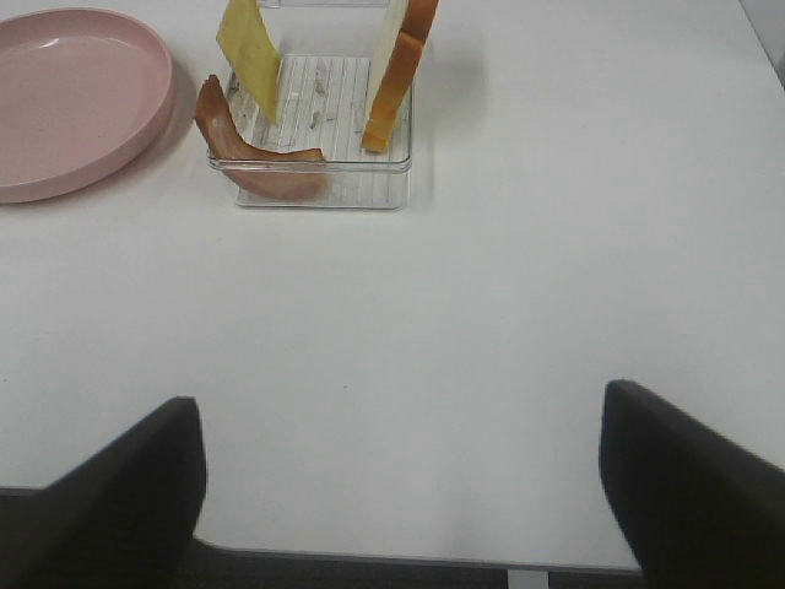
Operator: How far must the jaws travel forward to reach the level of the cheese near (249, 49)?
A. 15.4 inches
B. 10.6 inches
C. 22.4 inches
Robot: A. 15.4 inches
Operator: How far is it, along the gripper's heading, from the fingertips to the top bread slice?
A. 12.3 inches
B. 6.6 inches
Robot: A. 12.3 inches
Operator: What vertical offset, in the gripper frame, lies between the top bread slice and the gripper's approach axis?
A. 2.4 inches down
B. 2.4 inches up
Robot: B. 2.4 inches up
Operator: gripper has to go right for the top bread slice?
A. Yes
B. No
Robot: A. Yes
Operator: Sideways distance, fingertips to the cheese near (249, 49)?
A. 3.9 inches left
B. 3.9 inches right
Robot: A. 3.9 inches left
